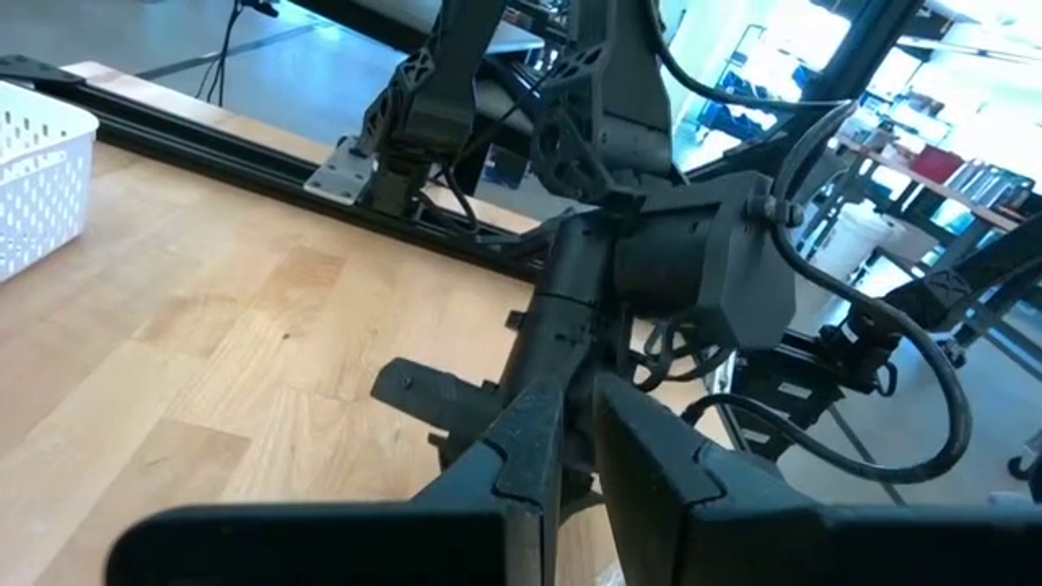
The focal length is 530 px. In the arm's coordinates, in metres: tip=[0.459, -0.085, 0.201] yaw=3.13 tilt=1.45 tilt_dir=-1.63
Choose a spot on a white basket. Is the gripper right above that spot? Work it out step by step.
White basket: pixel (38, 220)
Where the gripper would land: below the image
Gap right in the image ≈ -0.279 m
Gap up in the image ≈ 0.221 m
Image right, in the arm's axes = (cos(yaw), sin(yaw)) = (cos(3.13), sin(3.13)) = (-1.000, 0.012)
Image up, in the arm's axes = (-sin(yaw), cos(yaw)) = (-0.012, -1.000)
Move = gap right × image right + gap up × image up = -0.279 × (-1.000, 0.012) + 0.221 × (-0.012, -1.000) = (0.276, -0.224) m
New position = tip + move = (0.459, -0.085) + (0.276, -0.224) = (0.735, -0.309) m
Distance to move = √(0.276² + (-0.224)²) = 0.355 m
Lined up (within 0.02 m)? 0.355 ≥ 0.02, so no
